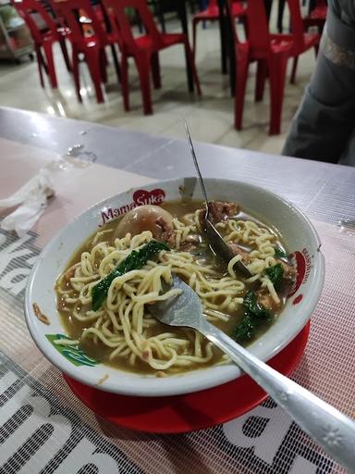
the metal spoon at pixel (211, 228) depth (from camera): 42.2 cm
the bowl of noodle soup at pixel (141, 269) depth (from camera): 39.7 cm
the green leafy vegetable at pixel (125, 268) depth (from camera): 39.4 cm
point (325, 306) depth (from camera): 40.6 cm
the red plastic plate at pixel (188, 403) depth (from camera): 33.8 cm
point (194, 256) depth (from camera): 42.6 cm
